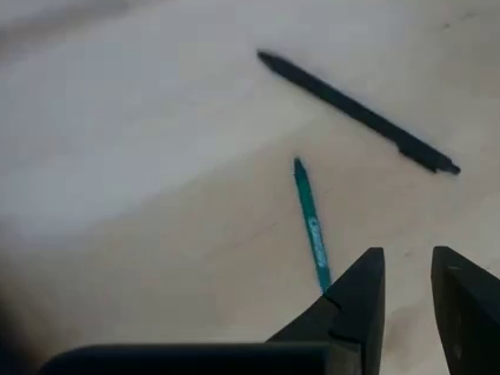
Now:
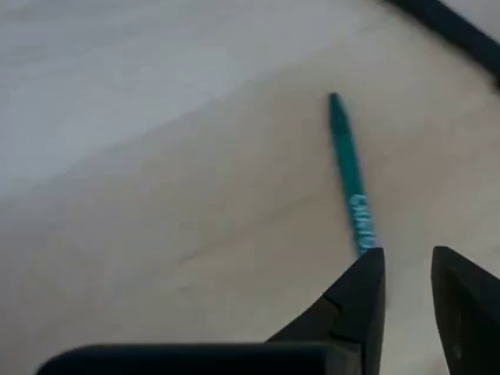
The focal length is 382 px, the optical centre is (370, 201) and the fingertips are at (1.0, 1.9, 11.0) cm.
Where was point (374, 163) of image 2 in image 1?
[323, 200]
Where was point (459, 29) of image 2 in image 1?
[372, 119]
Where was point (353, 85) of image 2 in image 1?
[308, 152]
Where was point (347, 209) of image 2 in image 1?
[306, 227]
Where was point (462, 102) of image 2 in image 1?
[378, 162]
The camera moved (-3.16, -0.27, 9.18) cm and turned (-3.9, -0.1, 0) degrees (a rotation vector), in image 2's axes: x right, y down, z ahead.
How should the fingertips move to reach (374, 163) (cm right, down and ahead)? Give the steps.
In image 1: (323, 200)
Lens distortion: small
With the camera's turn undone = (323, 200) rotated by (3.9, 0.1, 0) degrees = (324, 174)
Parallax in x = 324 − 374 = -50 px
Pixels from centre = 324 − 370 = -46 px
Depth = (focal length × move right − pixels from centre × move ahead) ÷ parallax = (382 × (-3.16) − (-46) × 9.18) ÷ (-50) = (-1207.12 − (-422.28)) ÷ (-50) = -784.84 ÷ (-50) = 15.7 cm
Right of the camera = (x − centre x) × depth ÷ focal length = (374 − 370) × 15.7 ÷ 382 = 0.2 cm
Down from the camera = (y − centre y) × depth ÷ focal length = (163 − 201) × 15.7 ÷ 382 = -1.6 cm
Offset = (right, down, depth) − fingertips = (0.2, -1.6, 15.7) − (1.0, 1.9, 11.0) = (-0.8, -3.5, 4.7) cm
Between the fingers? no
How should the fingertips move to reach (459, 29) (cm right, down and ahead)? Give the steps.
In image 1: (372, 119)
Lens distortion: small
With the camera's turn undone = (372, 119) rotated by (3.9, 0.1, 0) degrees = (373, 91)
Parallax in x = 373 − 459 = -86 px
Pixels from centre = 373 − 370 = 3 px
Depth = (focal length × move right − pixels from centre × move ahead) ÷ parallax = (382 × (-3.16) − 3 × 9.18) ÷ (-86) = (-1207.12 − 27.54) ÷ (-86) = -1234.66 ÷ (-86) = 14.4 cm
Right of the camera = (x − centre x) × depth ÷ focal length = (459 − 370) × 14.4 ÷ 382 = 3.4 cm
Down from the camera = (y − centre y) × depth ÷ focal length = (29 − 201) × 14.4 ÷ 382 = -6.5 cm
Offset = (right, down, depth) − fingertips = (3.4, -6.5, 14.4) − (1.0, 1.9, 11.0) = (2.4, -8.4, 3.4) cm
Between the fingers? no
